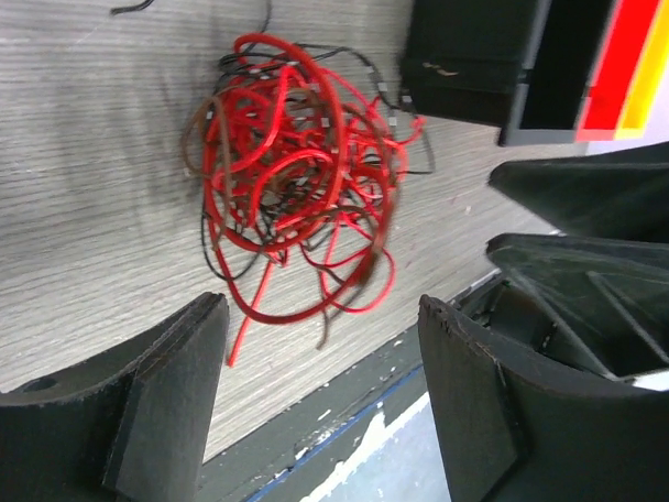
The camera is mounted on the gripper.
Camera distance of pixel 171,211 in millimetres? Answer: 184 millimetres from the camera.
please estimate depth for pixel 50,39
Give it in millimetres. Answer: Around 134 millimetres.
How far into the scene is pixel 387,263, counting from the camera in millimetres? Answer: Looks like 329 millimetres.
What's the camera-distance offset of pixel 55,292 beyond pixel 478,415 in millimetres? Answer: Pixel 55,292 is farther by 69 millimetres.
